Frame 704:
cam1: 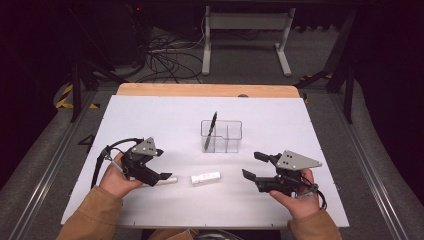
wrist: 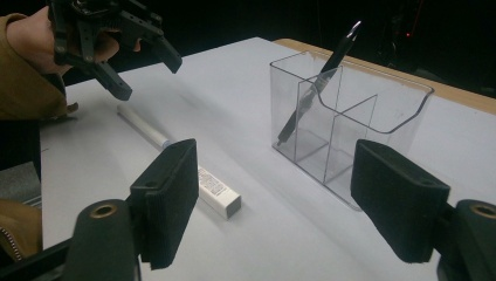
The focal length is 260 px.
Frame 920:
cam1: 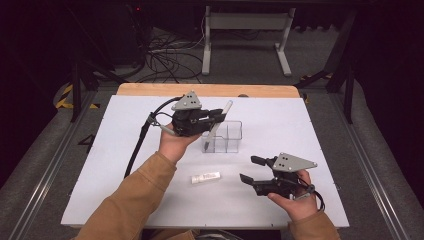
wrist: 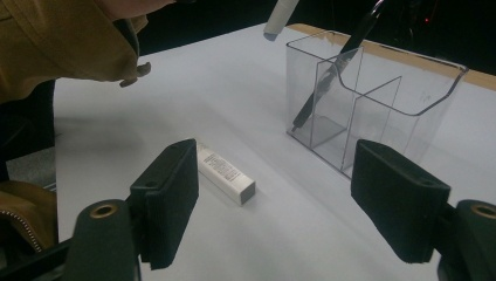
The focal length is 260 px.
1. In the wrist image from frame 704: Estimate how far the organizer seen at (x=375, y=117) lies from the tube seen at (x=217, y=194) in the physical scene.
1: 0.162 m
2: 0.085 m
1
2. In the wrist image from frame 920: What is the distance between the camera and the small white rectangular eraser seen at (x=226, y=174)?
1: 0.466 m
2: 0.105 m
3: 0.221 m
3
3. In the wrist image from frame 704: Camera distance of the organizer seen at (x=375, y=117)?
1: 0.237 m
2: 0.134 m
1
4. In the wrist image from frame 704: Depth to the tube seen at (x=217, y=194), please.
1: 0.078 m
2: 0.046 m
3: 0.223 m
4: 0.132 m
3
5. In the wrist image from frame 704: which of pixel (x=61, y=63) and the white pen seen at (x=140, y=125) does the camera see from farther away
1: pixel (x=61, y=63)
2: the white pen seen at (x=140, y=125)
2
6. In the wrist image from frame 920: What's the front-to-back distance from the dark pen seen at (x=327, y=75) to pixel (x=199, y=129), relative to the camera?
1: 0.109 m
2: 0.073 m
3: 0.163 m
1
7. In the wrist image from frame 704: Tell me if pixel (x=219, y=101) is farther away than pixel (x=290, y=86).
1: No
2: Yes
2
